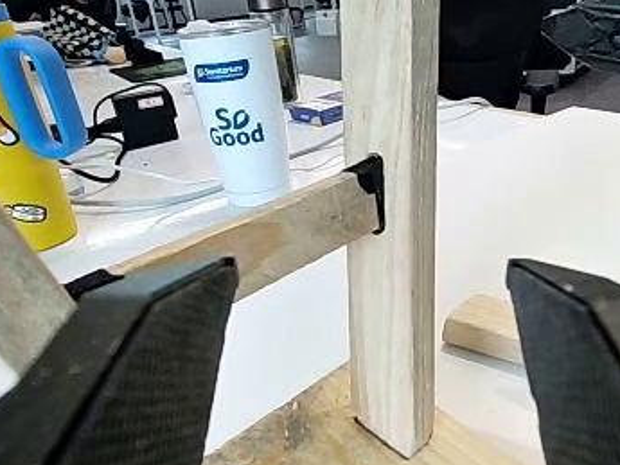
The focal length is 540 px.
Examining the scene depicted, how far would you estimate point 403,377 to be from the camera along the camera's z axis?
0.723ft

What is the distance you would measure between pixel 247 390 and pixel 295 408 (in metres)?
0.062

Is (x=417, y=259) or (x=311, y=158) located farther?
(x=311, y=158)

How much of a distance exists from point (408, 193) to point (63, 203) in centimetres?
43.4

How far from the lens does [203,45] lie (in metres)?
0.493

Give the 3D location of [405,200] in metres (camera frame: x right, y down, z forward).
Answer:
(0.036, -0.012, 0.201)

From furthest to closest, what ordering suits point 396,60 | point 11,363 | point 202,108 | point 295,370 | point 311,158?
point 311,158
point 202,108
point 295,370
point 396,60
point 11,363

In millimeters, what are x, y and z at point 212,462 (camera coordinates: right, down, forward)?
(-42, 100, 242)

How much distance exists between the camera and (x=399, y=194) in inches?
7.96

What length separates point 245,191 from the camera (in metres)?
0.557

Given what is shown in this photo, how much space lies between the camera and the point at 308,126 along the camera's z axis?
0.802 metres

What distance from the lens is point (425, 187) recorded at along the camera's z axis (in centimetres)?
20.3

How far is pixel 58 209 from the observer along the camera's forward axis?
0.537m

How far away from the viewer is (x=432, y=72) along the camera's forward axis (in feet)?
0.632

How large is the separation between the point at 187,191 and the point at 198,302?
0.551 m

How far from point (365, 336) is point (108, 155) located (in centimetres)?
63.7

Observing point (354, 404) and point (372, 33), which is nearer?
point (372, 33)

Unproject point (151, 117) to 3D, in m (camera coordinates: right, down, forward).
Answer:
(-0.223, -0.164, 0.803)

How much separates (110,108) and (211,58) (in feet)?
1.269

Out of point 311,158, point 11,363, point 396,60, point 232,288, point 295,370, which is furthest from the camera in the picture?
point 311,158

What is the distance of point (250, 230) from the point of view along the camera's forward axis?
173mm

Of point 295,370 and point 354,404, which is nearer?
point 354,404

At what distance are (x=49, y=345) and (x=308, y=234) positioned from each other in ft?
0.398
